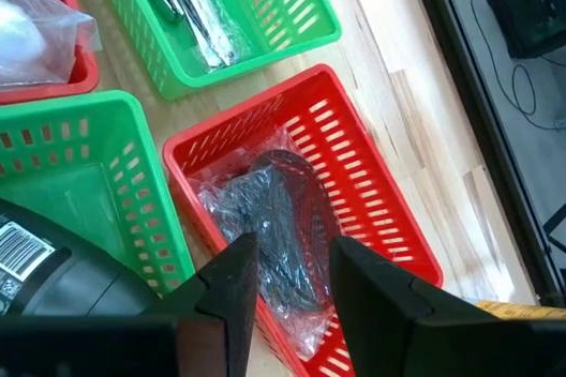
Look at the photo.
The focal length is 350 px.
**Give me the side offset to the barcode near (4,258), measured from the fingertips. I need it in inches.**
Should be 4.2 in to the left.

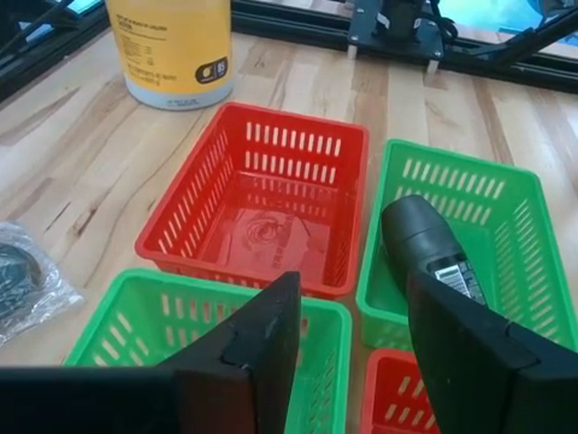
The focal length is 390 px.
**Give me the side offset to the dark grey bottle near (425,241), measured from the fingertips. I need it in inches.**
Should be 2.1 in to the right.

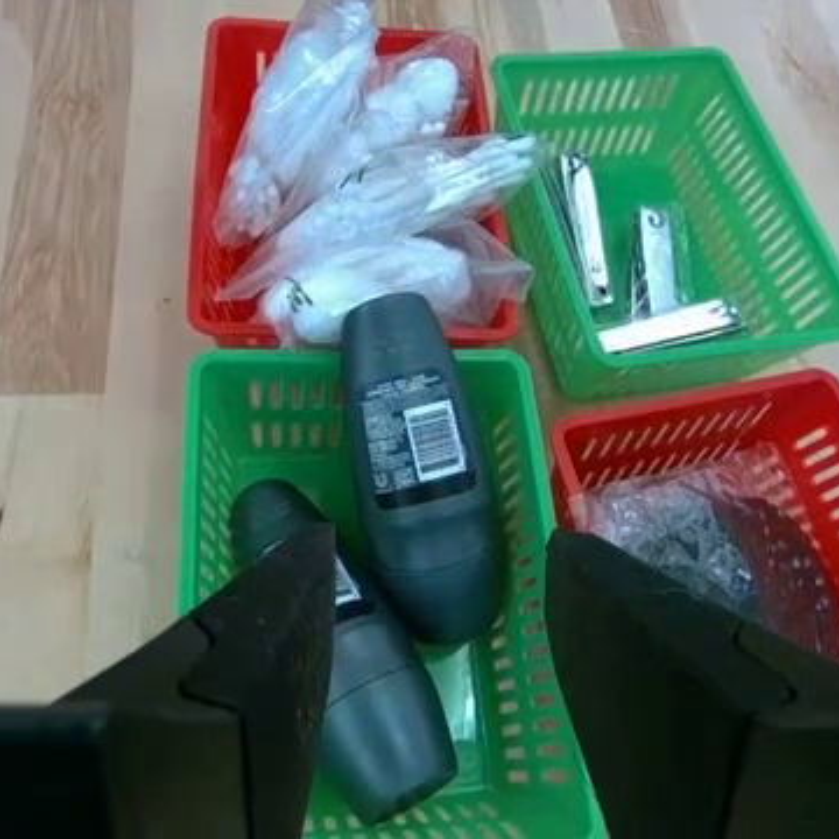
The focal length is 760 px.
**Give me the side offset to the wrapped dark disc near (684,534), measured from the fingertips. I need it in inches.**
Should be 3.7 in to the right.

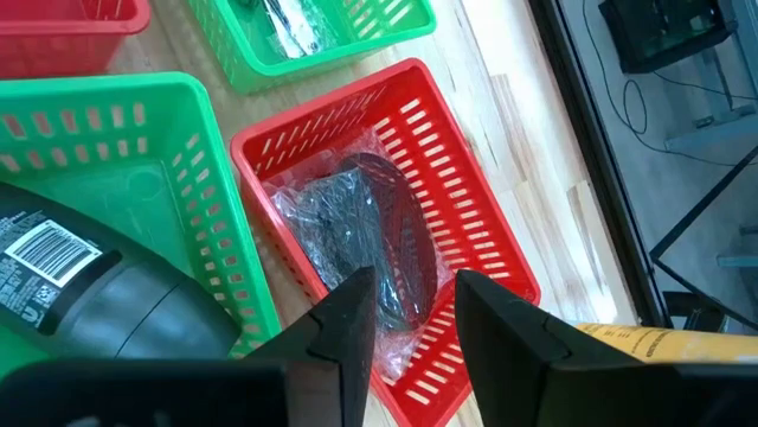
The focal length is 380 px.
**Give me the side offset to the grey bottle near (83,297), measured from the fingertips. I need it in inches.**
Should be 4.2 in to the left.

